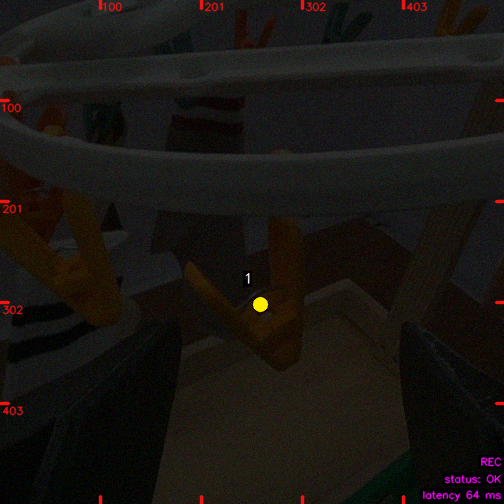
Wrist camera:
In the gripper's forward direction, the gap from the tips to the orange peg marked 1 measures 0.7 inches.
